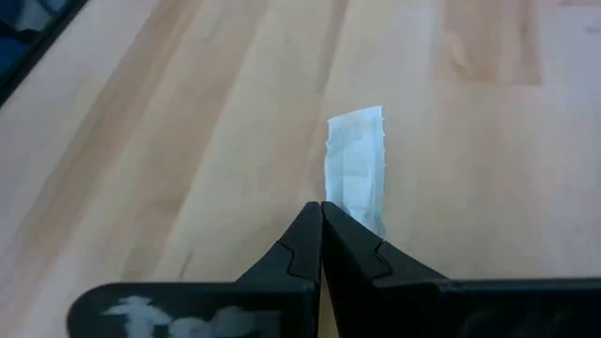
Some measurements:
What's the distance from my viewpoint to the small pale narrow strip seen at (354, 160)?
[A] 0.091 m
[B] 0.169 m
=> [A]
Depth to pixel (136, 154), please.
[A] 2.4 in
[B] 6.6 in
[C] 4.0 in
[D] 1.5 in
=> [C]
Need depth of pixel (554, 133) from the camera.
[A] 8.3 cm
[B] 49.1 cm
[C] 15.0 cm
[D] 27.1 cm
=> [A]
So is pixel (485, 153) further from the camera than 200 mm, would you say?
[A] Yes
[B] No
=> [B]
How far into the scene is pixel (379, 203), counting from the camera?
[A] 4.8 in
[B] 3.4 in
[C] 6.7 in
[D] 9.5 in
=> [B]
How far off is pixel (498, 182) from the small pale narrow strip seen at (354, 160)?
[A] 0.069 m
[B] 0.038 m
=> [B]
